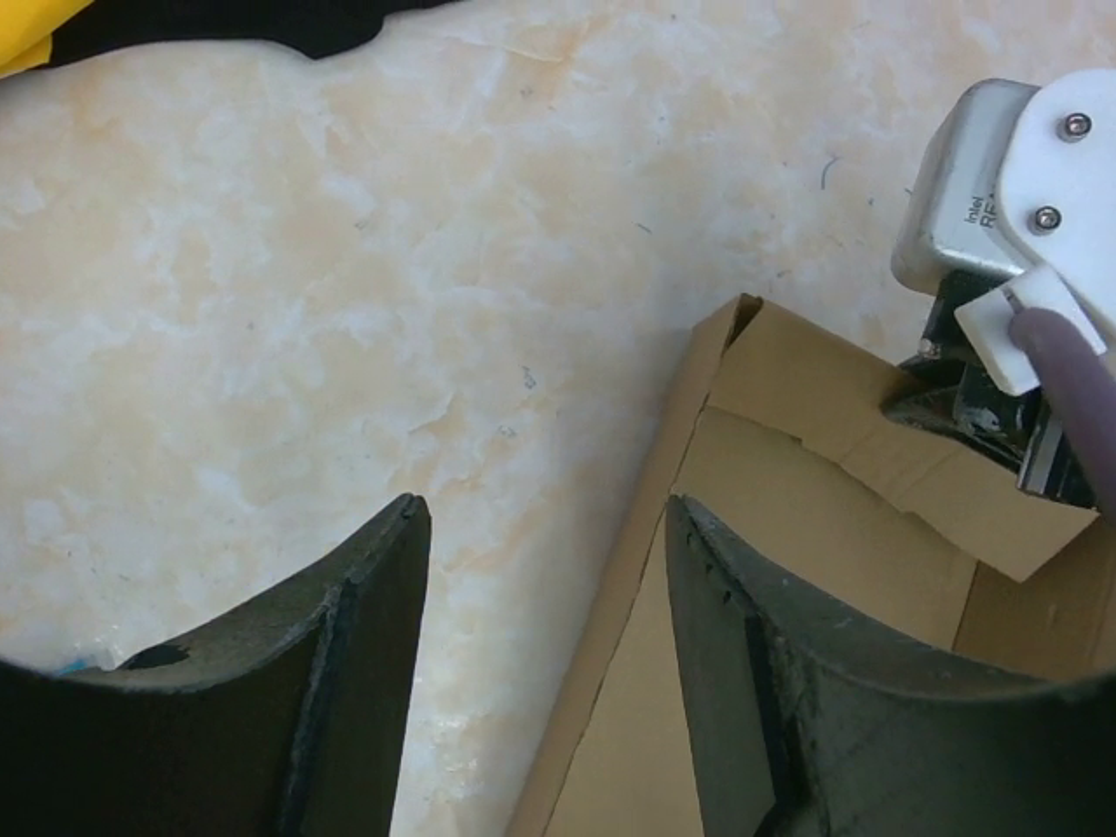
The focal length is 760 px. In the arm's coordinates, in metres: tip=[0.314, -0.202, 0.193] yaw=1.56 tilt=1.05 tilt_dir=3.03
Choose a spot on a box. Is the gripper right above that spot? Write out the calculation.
Box: pixel (993, 571)
Going straight down, the gripper lands at: (475, 533)
Offset right in the picture ≈ 0.237 m
Offset up in the picture ≈ -0.015 m
Picture right, in the arm's axes = (cos(yaw), sin(yaw)) = (cos(1.56), sin(1.56)) = (0.011, 1.000)
Picture up, in the arm's axes = (-sin(yaw), cos(yaw)) = (-1.000, 0.011)
Move = offset right × picture right + offset up × picture up = 0.237 × (0.011, 1.000) + (-0.015) × (-1.000, 0.011) = (0.018, 0.237) m
Target = tip + move = (0.314, -0.202) + (0.018, 0.237) = (0.332, 0.035) m
Length of the move = √(0.018² + 0.237²) = 0.238 m
Lined up (within 0.02 m)? 0.238 ≥ 0.02, so no
